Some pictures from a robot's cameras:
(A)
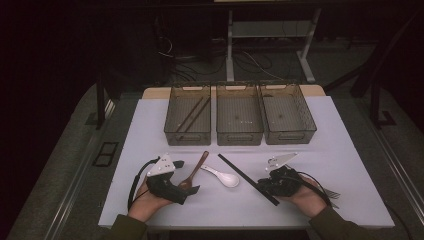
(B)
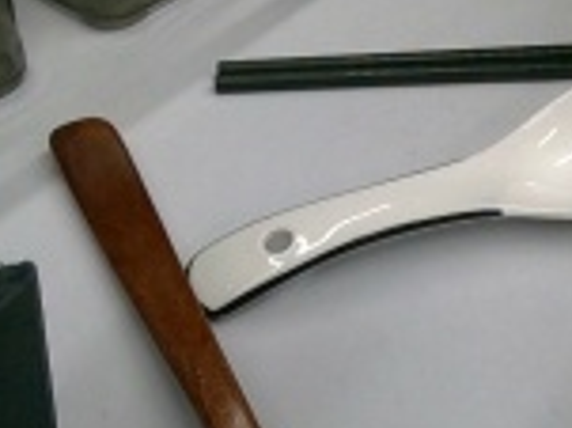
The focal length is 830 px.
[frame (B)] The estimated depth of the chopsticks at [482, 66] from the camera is 23 centimetres.
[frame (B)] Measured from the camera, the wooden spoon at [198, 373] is 15 centimetres away.
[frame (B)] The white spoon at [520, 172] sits 19 centimetres from the camera.
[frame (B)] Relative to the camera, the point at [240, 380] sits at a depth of 16 centimetres.
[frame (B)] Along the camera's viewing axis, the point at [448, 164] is 19 centimetres out.
